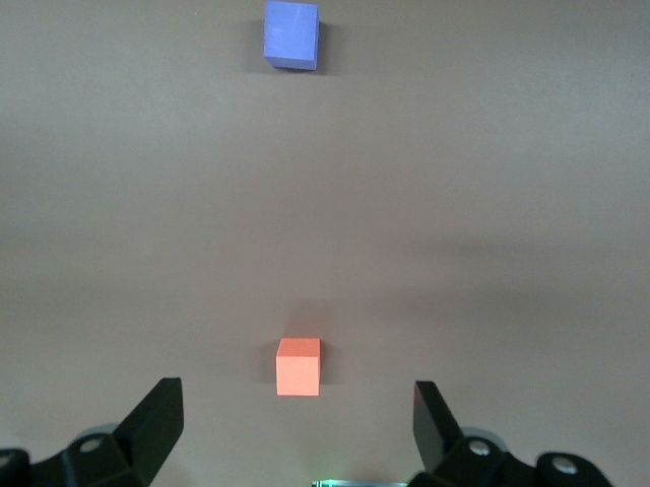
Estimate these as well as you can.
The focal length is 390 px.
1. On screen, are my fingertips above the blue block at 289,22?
no
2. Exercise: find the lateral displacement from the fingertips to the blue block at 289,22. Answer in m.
left: 0.030
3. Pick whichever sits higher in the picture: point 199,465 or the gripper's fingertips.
the gripper's fingertips
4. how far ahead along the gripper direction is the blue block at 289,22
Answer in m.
0.323
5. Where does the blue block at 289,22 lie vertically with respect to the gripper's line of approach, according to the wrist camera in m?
up: 0.282
